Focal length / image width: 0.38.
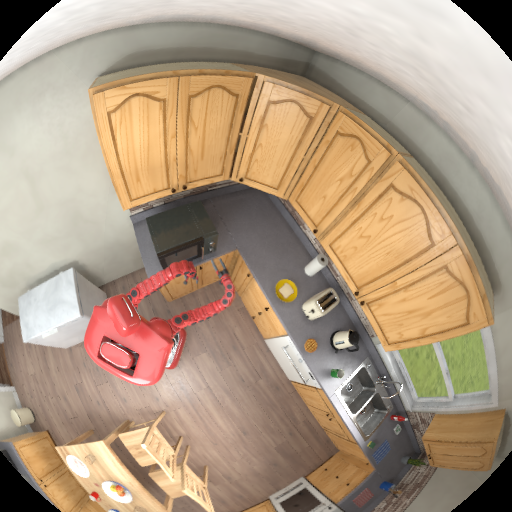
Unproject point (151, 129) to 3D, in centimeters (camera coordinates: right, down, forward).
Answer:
(-48.6, -58.8, 67.4)

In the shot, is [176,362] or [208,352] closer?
[176,362]

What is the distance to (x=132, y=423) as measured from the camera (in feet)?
4.141

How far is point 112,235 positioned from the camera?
1452mm

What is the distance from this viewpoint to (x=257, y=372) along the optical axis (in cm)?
201.1

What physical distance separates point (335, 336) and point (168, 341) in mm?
1281

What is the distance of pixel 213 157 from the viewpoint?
3.454 feet

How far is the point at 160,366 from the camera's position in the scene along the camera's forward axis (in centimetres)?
82.5

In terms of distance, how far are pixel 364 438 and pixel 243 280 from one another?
82.90 inches

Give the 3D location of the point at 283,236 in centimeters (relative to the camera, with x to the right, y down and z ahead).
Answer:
(26.3, -18.7, 183.7)

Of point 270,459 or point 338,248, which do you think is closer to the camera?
point 338,248

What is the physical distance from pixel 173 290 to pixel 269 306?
37.52 inches

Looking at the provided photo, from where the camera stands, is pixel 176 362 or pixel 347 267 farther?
pixel 176 362

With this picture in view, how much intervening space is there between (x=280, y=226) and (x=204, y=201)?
0.786 metres

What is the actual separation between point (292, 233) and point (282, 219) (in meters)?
0.182

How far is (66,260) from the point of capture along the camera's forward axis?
4.062 feet

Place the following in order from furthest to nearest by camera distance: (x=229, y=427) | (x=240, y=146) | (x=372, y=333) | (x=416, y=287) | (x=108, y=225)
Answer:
(x=229, y=427) → (x=372, y=333) → (x=108, y=225) → (x=240, y=146) → (x=416, y=287)

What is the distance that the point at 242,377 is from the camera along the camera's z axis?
6.375 feet

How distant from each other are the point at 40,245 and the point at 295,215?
2.401 meters

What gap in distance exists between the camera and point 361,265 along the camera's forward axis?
1.011m

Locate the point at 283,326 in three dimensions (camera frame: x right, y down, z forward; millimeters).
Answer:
(219, 562, 1466)

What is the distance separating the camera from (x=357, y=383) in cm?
148.6

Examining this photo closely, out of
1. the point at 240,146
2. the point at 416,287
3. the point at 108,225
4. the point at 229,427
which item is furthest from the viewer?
the point at 229,427
